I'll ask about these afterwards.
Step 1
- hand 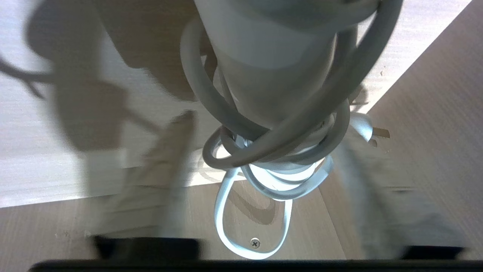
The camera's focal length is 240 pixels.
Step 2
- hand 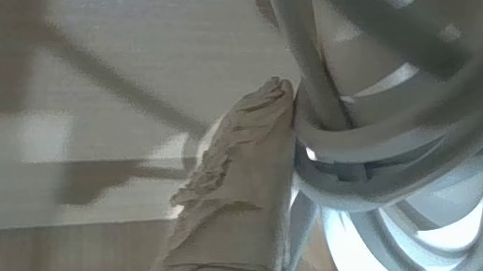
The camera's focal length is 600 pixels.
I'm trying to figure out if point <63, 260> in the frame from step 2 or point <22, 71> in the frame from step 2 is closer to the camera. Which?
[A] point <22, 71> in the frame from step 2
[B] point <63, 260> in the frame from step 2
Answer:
[A] point <22, 71> in the frame from step 2
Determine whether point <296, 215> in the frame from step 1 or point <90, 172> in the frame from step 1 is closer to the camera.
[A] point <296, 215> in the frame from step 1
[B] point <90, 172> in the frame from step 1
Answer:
[B] point <90, 172> in the frame from step 1
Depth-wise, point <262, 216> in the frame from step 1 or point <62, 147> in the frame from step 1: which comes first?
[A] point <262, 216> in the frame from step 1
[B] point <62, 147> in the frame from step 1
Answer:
[B] point <62, 147> in the frame from step 1
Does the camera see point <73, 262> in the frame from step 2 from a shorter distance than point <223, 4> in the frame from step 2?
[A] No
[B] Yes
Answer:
[A] No
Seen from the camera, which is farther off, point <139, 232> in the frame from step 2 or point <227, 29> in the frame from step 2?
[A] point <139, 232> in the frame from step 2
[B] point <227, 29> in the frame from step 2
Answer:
[A] point <139, 232> in the frame from step 2
